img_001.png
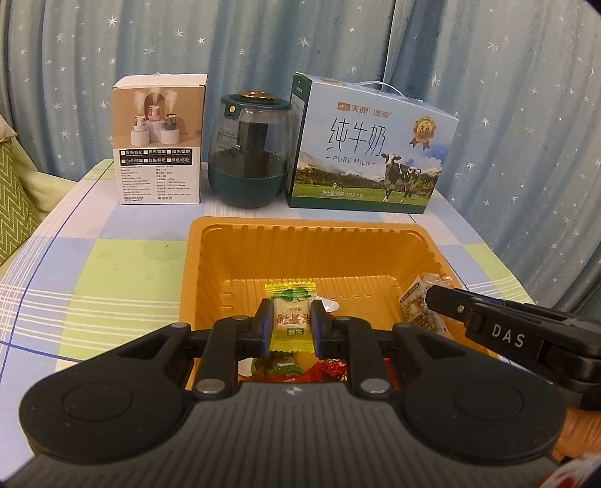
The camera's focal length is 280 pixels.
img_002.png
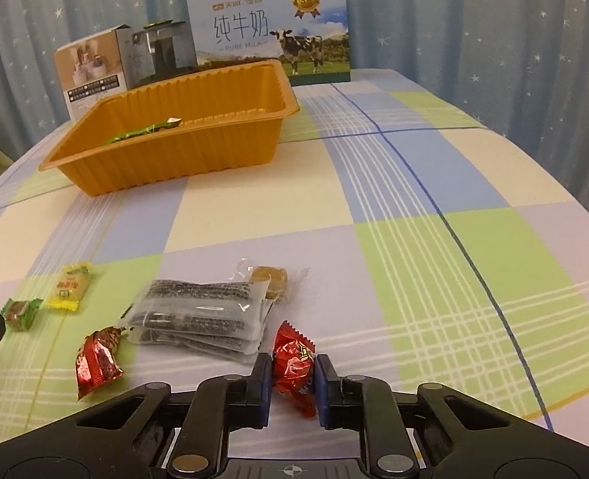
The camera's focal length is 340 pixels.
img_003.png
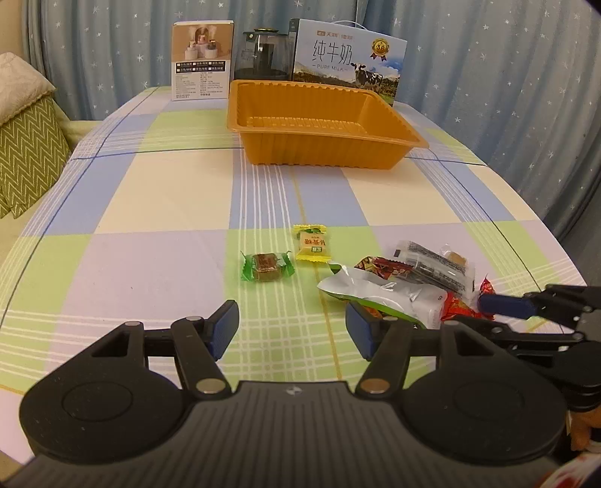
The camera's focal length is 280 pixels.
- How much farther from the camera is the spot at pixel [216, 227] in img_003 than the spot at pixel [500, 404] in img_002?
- 12.9 cm
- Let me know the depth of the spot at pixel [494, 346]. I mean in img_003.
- approximately 6.7 cm
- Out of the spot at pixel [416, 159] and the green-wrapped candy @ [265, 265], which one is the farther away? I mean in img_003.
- the spot at pixel [416, 159]
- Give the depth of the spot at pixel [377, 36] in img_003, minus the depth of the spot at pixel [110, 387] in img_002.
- 35.0 cm
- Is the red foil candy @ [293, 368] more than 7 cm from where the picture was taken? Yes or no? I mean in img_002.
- yes
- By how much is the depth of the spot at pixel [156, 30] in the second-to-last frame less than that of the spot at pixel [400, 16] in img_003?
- 8.7 cm
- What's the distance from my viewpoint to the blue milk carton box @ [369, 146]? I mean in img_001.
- approximately 40.8 cm
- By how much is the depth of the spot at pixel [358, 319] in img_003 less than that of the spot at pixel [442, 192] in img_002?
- 17.5 cm
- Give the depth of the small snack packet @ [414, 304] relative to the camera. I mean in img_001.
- approximately 28.0 cm
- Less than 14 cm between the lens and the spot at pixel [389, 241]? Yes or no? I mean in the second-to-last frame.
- no
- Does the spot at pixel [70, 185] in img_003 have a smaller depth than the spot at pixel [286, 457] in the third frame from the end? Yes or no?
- no
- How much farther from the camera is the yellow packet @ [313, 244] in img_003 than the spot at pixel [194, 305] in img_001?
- 5.4 cm
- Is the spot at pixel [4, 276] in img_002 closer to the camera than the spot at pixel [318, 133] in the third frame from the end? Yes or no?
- yes
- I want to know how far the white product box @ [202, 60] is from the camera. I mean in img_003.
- approximately 49.7 cm
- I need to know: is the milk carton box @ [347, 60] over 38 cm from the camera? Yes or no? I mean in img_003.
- yes
